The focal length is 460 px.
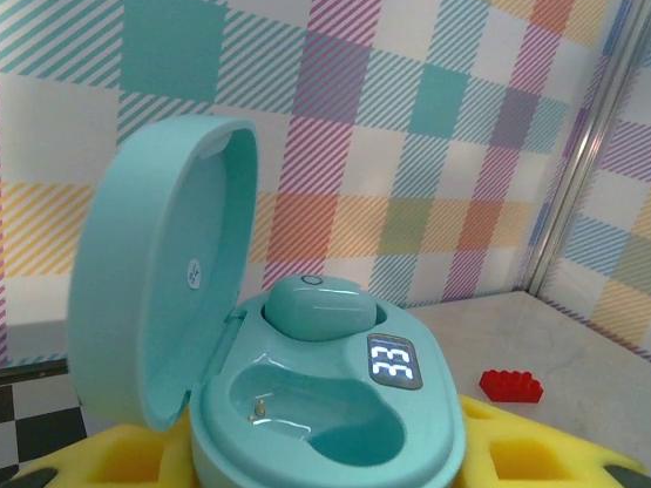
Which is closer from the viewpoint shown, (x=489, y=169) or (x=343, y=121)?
(x=343, y=121)

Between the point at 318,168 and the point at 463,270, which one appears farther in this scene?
the point at 463,270

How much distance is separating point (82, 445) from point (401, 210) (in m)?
0.61

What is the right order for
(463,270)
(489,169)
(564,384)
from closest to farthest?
(564,384) → (489,169) → (463,270)

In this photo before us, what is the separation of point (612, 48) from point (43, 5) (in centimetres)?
84.2

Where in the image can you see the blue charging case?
(344, 456)

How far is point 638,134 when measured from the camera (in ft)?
2.56

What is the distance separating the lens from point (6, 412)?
0.32 metres

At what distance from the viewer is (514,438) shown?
0.222ft

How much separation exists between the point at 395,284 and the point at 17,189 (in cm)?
50.2

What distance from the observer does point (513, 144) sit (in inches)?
29.12

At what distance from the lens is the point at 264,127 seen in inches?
19.37

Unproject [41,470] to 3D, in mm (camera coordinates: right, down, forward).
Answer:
(-38, 30, 60)

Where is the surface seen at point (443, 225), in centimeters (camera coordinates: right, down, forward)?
(18.5, -2.8, 72.0)

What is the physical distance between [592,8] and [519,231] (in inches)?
14.78

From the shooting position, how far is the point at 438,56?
584 mm

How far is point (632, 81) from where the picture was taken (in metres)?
0.78

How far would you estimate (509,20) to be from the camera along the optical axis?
62.6 cm
